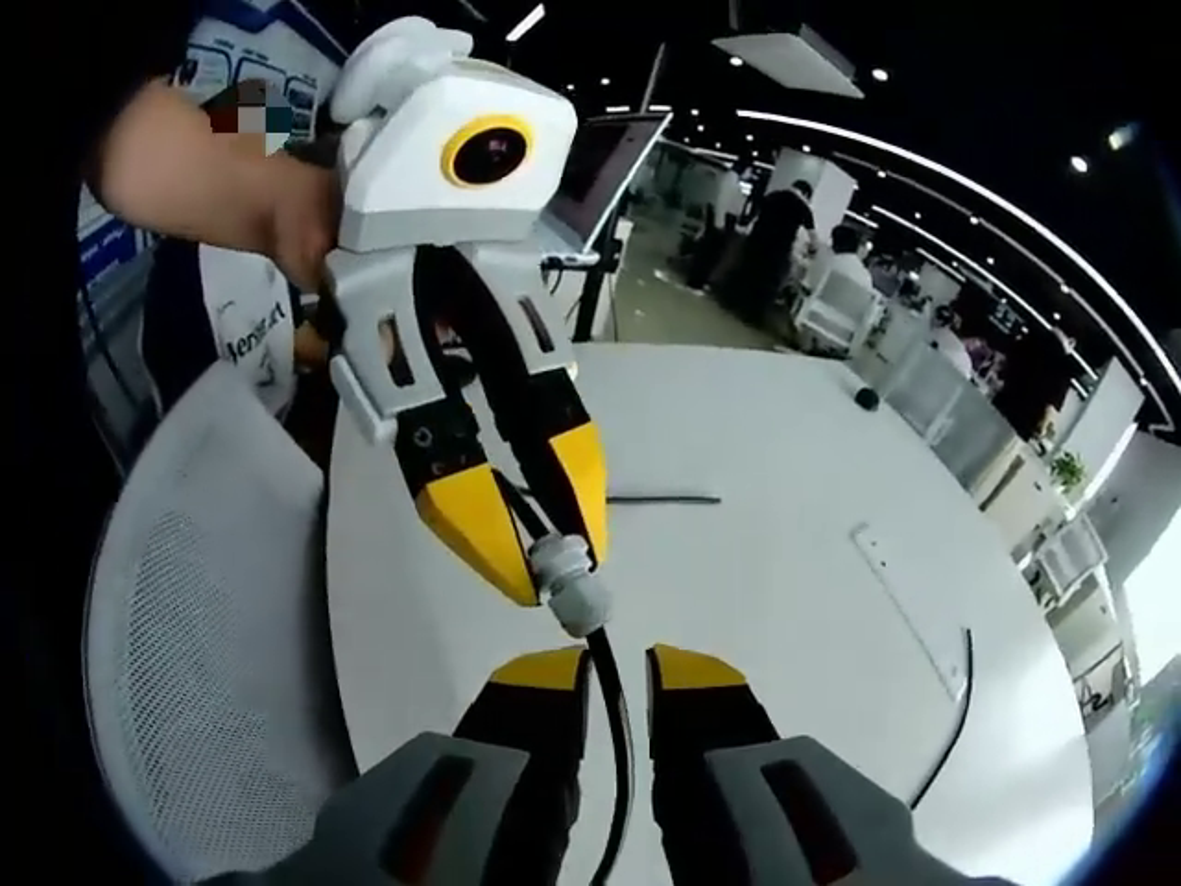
Where along the depth axis is the strip at x=905, y=582, counting from the camera? Reply in plain English.
=> In camera coordinates, the strip at x=905, y=582 has a depth of 15.4 inches.
For this image, determine the depth of the gland at x=567, y=571. Reply in plain English.
=> The distance between the lens and the gland at x=567, y=571 is 4.4 inches.
Quick question, how long is the gland at x=567, y=571? Reply in plain English.
=> In real life, the gland at x=567, y=571 is about 1.2 inches long.
